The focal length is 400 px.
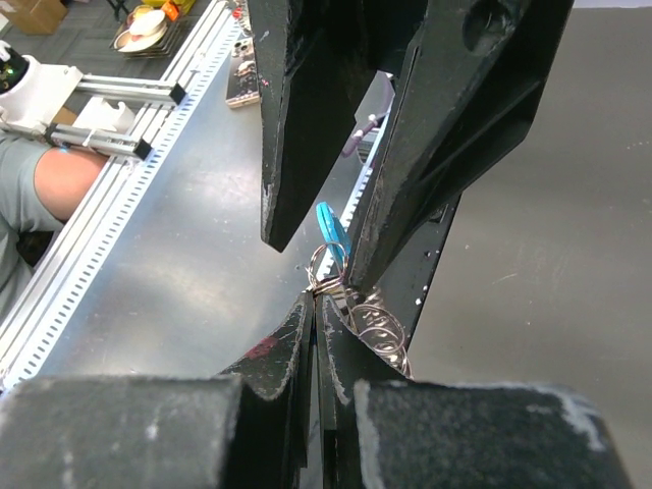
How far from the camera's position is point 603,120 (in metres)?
0.449

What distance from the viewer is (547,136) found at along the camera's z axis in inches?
18.24

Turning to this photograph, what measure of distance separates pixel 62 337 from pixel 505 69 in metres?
0.654

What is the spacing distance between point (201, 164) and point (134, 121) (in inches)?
8.25

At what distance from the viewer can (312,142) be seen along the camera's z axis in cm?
12.8

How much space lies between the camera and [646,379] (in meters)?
0.343

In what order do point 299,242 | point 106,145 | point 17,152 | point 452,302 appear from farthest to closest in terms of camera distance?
1. point 17,152
2. point 106,145
3. point 299,242
4. point 452,302

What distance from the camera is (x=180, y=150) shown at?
2.136ft

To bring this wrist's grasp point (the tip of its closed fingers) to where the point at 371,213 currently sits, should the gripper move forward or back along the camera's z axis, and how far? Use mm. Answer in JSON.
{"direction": "back", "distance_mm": 41}

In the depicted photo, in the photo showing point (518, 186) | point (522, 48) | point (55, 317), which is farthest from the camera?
point (55, 317)

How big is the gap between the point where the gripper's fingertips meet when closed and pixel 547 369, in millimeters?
319

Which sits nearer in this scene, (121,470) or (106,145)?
(121,470)

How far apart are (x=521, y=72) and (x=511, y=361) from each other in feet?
1.119

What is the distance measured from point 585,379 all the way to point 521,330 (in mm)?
66

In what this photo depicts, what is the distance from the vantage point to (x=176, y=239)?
0.574 meters

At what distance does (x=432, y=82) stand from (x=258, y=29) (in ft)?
0.166

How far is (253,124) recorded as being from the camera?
620 millimetres

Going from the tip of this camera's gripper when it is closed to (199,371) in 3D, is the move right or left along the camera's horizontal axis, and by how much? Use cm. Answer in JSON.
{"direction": "left", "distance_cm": 14.9}

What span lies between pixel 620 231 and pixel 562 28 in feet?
1.284

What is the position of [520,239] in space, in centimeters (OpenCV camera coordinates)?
(20.8, -0.8, 42.5)

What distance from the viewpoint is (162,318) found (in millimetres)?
527

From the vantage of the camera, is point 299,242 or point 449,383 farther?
point 299,242

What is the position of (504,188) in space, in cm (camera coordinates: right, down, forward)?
(20.4, -6.7, 45.4)

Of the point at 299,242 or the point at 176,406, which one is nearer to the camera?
the point at 176,406

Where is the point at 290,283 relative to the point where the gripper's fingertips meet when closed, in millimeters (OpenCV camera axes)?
(-39, 24, 338)

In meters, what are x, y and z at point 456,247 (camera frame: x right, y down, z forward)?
(0.146, -0.001, 0.444)

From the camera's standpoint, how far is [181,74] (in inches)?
28.94
